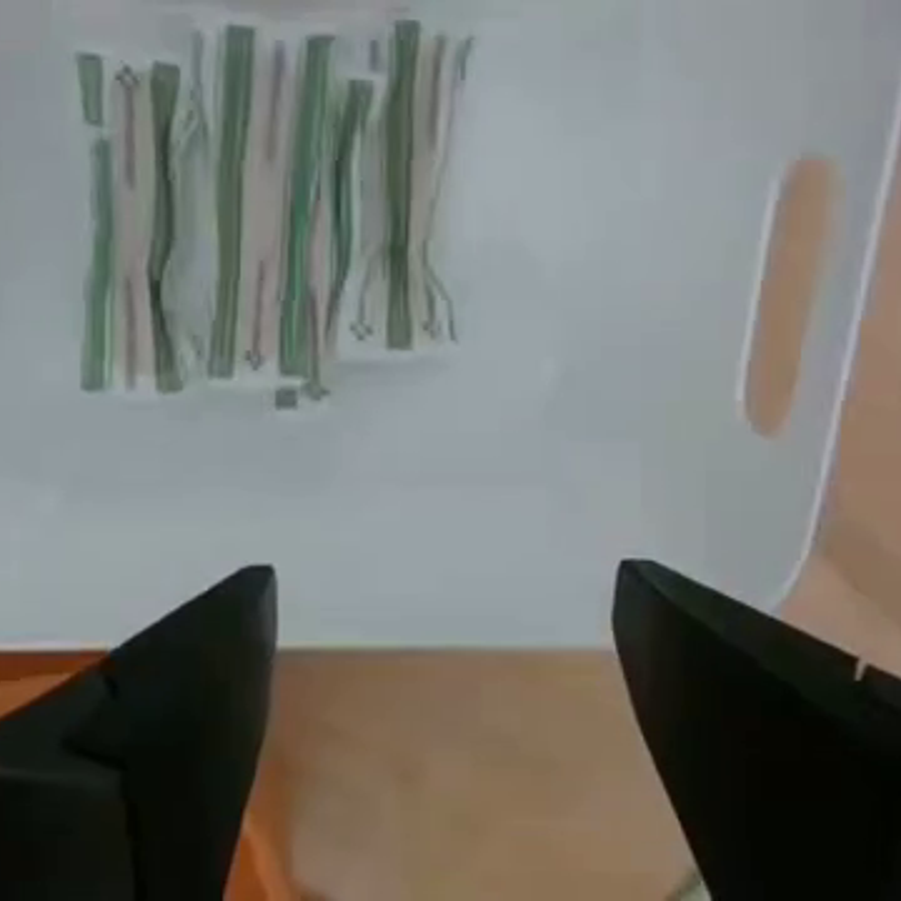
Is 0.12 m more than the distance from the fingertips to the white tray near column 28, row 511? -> No
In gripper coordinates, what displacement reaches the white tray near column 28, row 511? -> Left 0.105 m; down 0.039 m; forward 0.111 m
